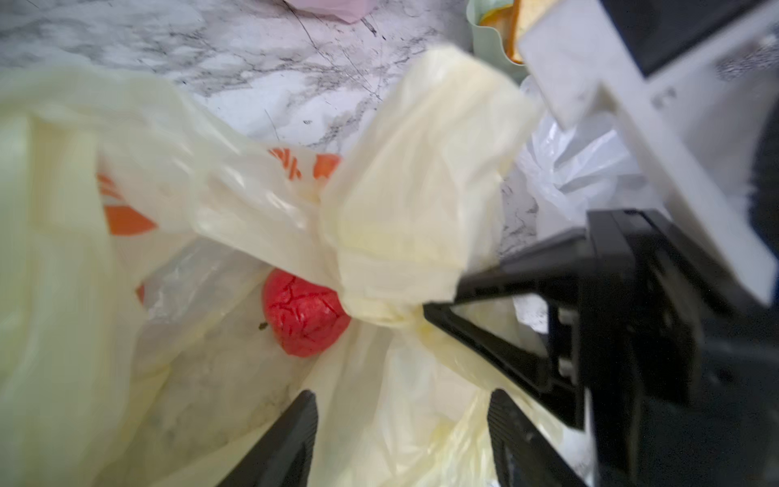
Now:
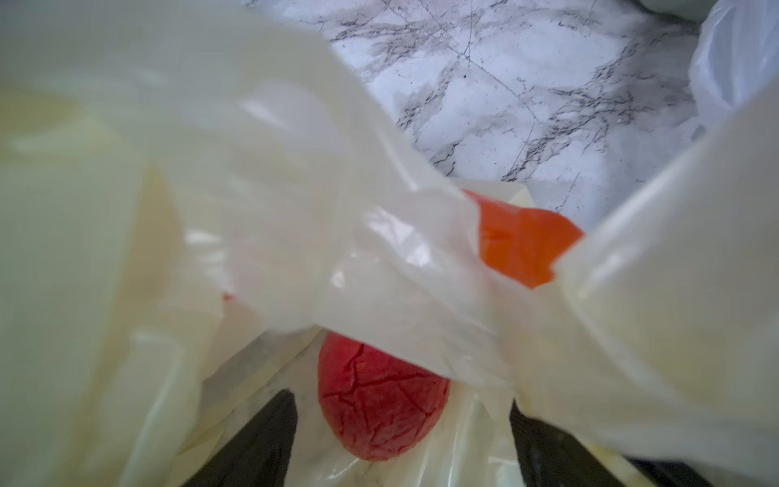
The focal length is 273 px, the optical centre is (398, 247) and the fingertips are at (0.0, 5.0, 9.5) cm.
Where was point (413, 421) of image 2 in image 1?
[328, 319]
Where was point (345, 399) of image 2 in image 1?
[285, 306]
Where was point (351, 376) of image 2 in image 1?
[288, 293]
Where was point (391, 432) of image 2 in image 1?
[314, 326]
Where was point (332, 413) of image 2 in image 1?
[275, 316]
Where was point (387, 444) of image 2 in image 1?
[311, 335]
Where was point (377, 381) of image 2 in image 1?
[305, 295]
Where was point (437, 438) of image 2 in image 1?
[349, 337]
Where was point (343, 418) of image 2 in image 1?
[284, 318]
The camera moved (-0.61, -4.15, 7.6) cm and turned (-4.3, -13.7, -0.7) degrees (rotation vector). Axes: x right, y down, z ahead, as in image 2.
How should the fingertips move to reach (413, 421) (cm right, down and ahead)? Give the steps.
Same point in image 1: (328, 319)
Lens distortion: small
Corrected for the turn = (328, 319) rotated by (4.3, 13.7, 0.7) degrees = (395, 295)
Shift in y = 295 - 421 = -126 px
Pixels from centre = 295 - 247 = 48 px
Depth = (focal length * move down - pixels from centre * move ahead) / shift = (273 * (-4.15) - 48 * 7.6) / (-126) = (-1132.95 - 364.8) / (-126) = -1497.75 / (-126) = 11.9 cm
Right of the camera ~ 0.7 cm
Down from the camera ~ 7.1 cm
From the fingertips = (right, down, depth) - fingertips = (0.7, 7.1, 11.9) - (0.0, 5.0, 9.5) = (0.7, 2.1, 2.4) cm
Between the fingers? no
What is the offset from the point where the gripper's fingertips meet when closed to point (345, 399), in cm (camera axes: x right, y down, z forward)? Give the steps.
Same point in image 1: (285, 306)
Lens distortion: small
Corrected for the turn = (285, 306) rotated by (4.3, 13.7, 0.7) degrees = (356, 281)
Shift in y = 281 - 399 = -118 px
Pixels from centre = 281 - 247 = 34 px
Depth = (focal length * move down - pixels from centre * move ahead) / shift = (273 * (-4.15) - 34 * 7.6) / (-118) = (-1132.95 - 258.4) / (-118) = -1391.35 / (-118) = 11.8 cm
Right of the camera ~ -2.3 cm
Down from the camera ~ 6.1 cm
From the fingertips = (right, down, depth) - fingertips = (-2.3, 6.1, 11.8) - (0.0, 5.0, 9.5) = (-2.3, 1.1, 2.3) cm
Between the fingers? no
